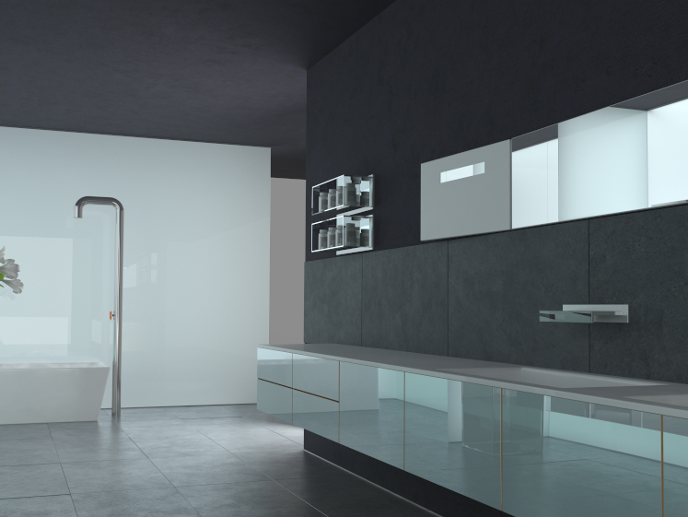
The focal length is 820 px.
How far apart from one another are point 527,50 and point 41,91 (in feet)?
20.2

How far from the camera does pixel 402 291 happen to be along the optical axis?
20.0ft

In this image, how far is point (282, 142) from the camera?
11.8m

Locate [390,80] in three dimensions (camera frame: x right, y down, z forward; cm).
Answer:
(36, -139, 644)

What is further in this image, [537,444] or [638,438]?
[537,444]

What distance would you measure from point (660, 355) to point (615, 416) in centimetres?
93

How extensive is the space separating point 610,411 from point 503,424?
2.25ft

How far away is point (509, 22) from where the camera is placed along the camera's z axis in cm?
494

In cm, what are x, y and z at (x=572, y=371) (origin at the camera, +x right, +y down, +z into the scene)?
(116, 58, 421)

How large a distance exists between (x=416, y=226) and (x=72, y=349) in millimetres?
6616

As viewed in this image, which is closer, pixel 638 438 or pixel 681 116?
pixel 638 438

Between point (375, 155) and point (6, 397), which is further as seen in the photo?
point (6, 397)

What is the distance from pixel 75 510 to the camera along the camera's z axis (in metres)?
5.51

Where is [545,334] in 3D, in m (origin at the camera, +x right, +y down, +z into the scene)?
(1.10, 0.41, 4.49)

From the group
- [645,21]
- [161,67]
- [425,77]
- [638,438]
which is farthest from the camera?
[161,67]

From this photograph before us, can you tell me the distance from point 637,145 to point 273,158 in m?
9.63

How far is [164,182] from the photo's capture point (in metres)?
11.5

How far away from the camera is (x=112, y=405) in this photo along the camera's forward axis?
10.3 metres

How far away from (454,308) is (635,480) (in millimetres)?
2624

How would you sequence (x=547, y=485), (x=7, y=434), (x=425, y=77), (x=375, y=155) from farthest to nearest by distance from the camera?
(x=7, y=434) > (x=375, y=155) > (x=425, y=77) > (x=547, y=485)

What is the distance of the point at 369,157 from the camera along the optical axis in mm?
6765

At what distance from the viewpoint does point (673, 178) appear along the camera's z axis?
12.0 ft

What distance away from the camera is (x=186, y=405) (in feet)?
37.4
